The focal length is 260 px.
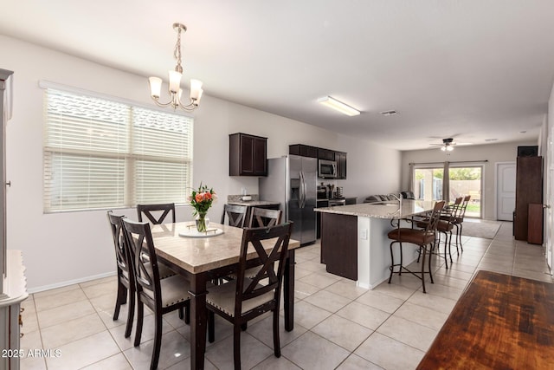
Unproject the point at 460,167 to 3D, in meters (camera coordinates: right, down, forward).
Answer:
(6.98, -0.66, 9.98)

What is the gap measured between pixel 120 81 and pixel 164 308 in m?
3.14

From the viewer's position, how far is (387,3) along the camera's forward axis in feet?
7.02

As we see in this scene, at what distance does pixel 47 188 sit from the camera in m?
3.02

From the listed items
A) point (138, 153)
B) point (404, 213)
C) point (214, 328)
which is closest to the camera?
point (214, 328)

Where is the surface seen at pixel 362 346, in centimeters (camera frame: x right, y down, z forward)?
(66, 125, 203)

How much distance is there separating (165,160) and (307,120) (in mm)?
3403

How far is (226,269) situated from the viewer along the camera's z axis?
5.76ft

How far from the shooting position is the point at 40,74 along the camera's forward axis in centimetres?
295

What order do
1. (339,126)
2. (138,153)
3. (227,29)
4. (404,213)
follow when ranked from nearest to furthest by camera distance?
(227,29)
(404,213)
(138,153)
(339,126)

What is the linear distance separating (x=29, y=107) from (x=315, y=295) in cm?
379

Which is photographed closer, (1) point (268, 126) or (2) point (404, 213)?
(2) point (404, 213)

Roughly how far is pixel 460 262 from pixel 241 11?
468 centimetres

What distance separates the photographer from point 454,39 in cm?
264

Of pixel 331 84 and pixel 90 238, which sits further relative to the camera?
pixel 331 84

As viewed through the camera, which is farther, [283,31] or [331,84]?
[331,84]

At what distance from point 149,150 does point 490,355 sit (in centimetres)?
413

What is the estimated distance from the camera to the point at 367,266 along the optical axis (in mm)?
3154

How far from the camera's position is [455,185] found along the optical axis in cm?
1017

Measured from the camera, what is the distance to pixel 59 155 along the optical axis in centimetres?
311

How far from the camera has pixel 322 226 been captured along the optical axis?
12.2 ft

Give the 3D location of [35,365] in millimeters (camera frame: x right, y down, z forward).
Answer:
(-1656, 1237, 1800)

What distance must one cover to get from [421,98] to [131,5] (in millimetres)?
4306
